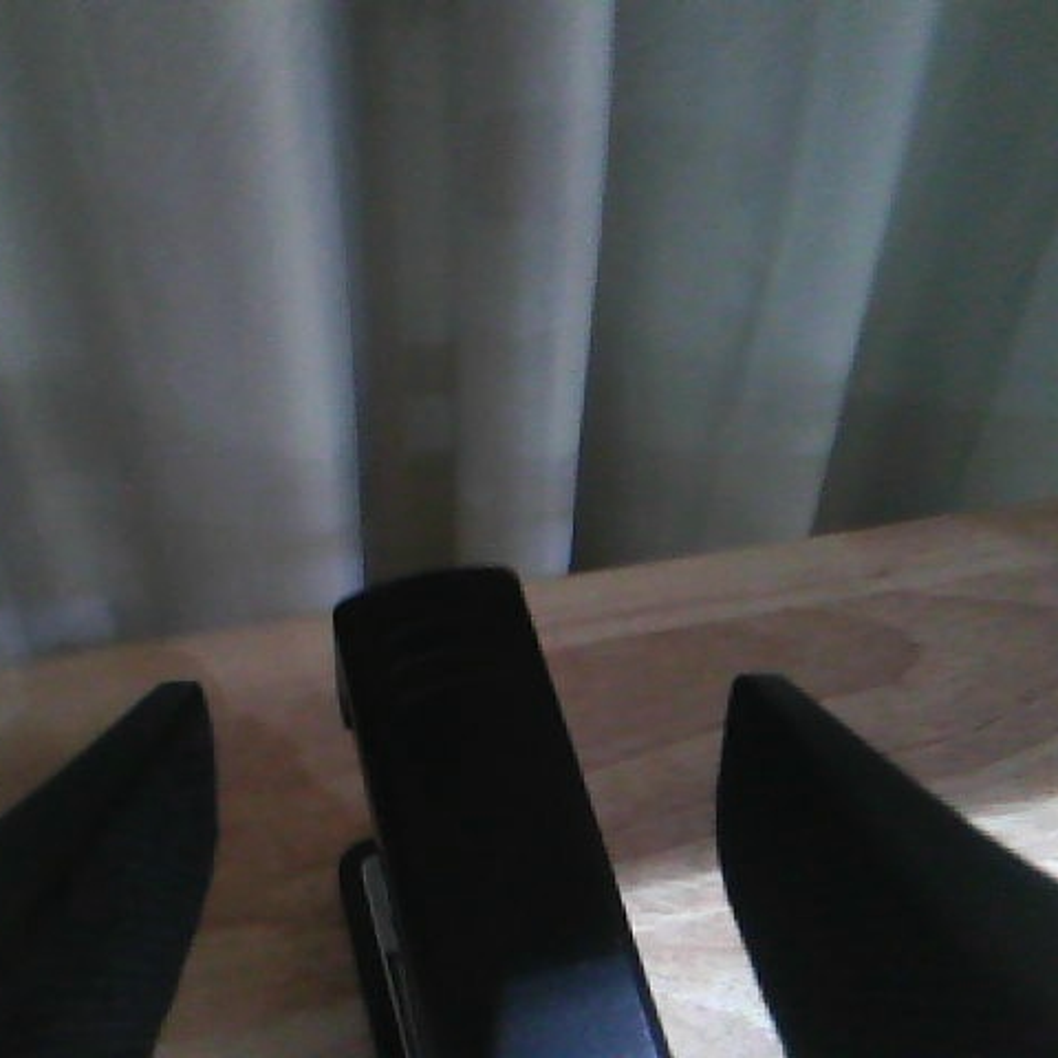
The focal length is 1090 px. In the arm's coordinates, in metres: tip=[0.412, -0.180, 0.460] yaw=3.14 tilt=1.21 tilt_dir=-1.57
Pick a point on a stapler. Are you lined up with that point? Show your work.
Stapler: at (479, 838)
Going straight down, the gripper lands at: (461, 1001)
Offset right in the picture ≈ 0.003 m
Offset up in the picture ≈ 0.024 m
Picture right, in the arm's axes = (cos(yaw), sin(yaw)) = (cos(3.14), sin(3.14)) = (-1.000, 0.002)
Picture up, in the arm's axes = (-sin(yaw), cos(yaw)) = (-0.002, -1.000)
Move = offset right * picture right + offset up * picture up = 0.003 * (-1.000, 0.002) + 0.024 * (-0.002, -1.000) = (-0.003, -0.024) m
Target = tip + move = (0.412, -0.180) + (-0.003, -0.024) = (0.409, -0.204) m
Length of the move = sqrt((-0.003)^2 + (-0.024)^2) = 0.024 m
Lined up (within 0.02 m)? 0.024 >= 0.02, so no
